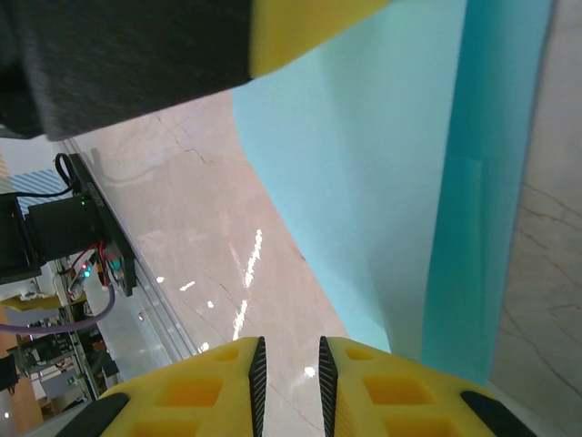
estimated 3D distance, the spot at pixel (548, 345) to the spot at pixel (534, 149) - 0.038 m.
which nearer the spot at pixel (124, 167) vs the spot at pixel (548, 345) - The spot at pixel (548, 345).
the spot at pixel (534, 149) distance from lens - 0.062 m.
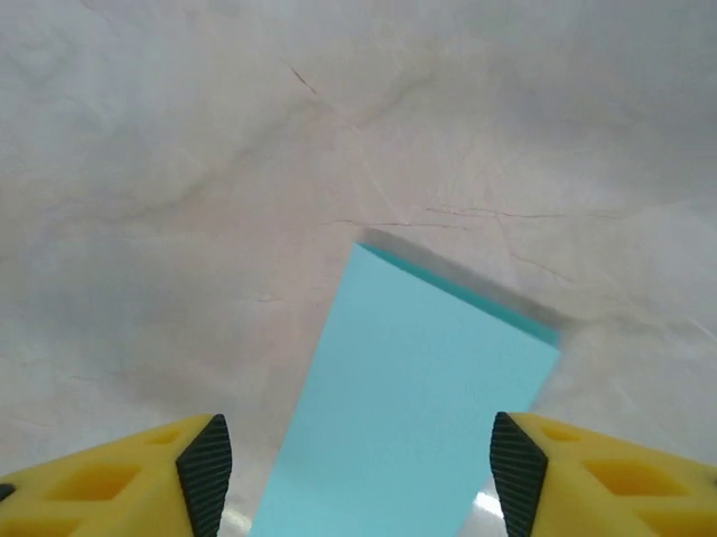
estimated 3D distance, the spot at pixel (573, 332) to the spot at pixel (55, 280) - 0.350 m.
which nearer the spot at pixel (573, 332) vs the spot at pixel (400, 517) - The spot at pixel (573, 332).
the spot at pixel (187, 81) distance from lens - 0.251 m.
